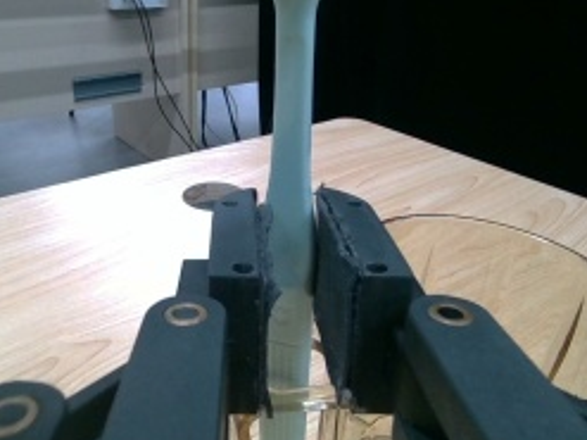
(1) Camera distance of the surface at 362,48 in cm? Use a full sentence.
Solution: From the viewpoint of this photo, the surface at 362,48 is 153 cm away.
(2) how far between the surface at 122,129 and the surface at 158,143
Report lengths in cm. Reply in plain English.
Solution: Straight-line distance, the surface at 122,129 to the surface at 158,143: 28 cm.
(3) Could you estimate how far the surface at 502,67 is from the camera in cm? Use a full sentence.
Solution: Along the camera's viewing axis, the surface at 502,67 is 121 cm out.
(4) Which is further into the scene, the surface at 158,143 or the surface at 245,246? Use a full sentence.
Solution: For the surface at 158,143 versus the surface at 245,246, the deeper object is the surface at 158,143.
(5) Pick the nearer of the surface at 124,243 and the surface at 122,129. Use a full sentence.
Solution: Depth-wise, of the surface at 124,243 and the surface at 122,129, the nearer is the surface at 124,243.
(6) How much distance separates the camera from the surface at 426,184 in cm? Use a full sentence.
Solution: The surface at 426,184 appears at a camera distance of 44 cm.
(7) I want to know how far the surface at 124,243 is from the surface at 245,246. Report lengths in cm. Use a full sentence.
Solution: The surface at 124,243 and the surface at 245,246 are 26 cm apart.
